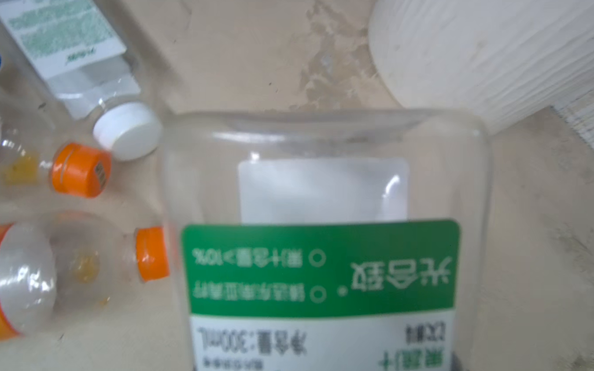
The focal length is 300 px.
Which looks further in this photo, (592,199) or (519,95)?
(592,199)

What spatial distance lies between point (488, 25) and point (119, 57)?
0.27 metres

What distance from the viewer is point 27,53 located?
0.21 meters

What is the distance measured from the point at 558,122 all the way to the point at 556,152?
0.06m

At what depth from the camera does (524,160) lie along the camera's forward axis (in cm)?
35.2

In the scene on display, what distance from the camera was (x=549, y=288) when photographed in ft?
0.97

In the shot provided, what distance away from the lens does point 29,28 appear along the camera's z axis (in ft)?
0.71

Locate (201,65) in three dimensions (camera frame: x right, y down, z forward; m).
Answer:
(-0.085, -0.102, 0.285)

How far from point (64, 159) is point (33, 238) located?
0.05 metres

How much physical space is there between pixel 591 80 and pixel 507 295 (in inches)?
7.91

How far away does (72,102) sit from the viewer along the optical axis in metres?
0.22

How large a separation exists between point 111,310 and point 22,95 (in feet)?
0.53

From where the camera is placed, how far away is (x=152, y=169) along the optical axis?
0.803 feet

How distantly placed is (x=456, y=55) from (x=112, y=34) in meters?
0.27

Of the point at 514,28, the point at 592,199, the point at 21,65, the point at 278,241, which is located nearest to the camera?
the point at 278,241

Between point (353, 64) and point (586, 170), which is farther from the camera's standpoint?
point (586, 170)

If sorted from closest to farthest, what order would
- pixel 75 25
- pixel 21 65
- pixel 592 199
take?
1. pixel 75 25
2. pixel 21 65
3. pixel 592 199

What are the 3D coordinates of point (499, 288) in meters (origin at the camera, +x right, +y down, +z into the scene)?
(0.208, 0.099, 0.282)

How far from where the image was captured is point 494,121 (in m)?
0.29

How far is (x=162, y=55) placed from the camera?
0.916 ft

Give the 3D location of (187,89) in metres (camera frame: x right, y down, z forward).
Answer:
(-0.093, -0.078, 0.274)

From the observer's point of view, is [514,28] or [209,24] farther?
[209,24]

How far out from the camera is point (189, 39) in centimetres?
29.1
